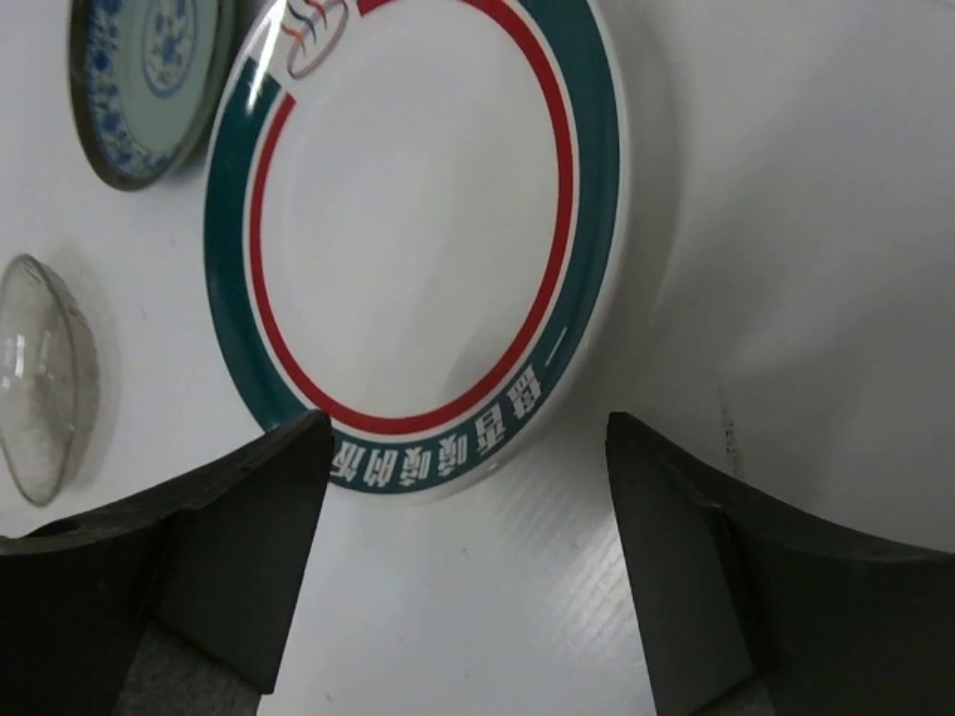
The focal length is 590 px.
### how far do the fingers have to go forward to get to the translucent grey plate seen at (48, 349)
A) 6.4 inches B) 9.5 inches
A)

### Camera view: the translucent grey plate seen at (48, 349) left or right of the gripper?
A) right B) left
B)

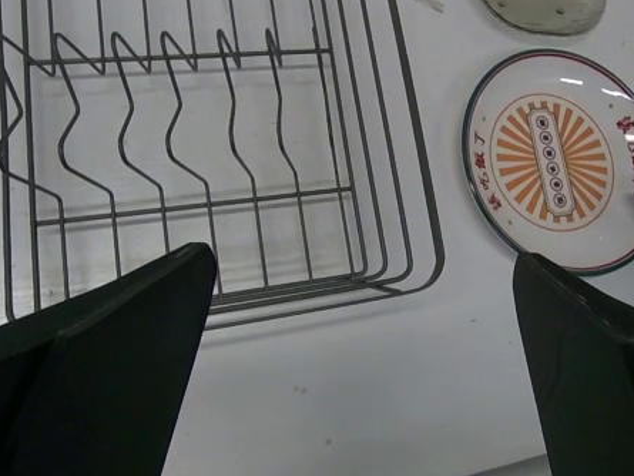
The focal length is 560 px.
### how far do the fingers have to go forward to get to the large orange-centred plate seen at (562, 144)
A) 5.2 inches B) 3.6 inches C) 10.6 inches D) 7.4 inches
C)

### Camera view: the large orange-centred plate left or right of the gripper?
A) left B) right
B)

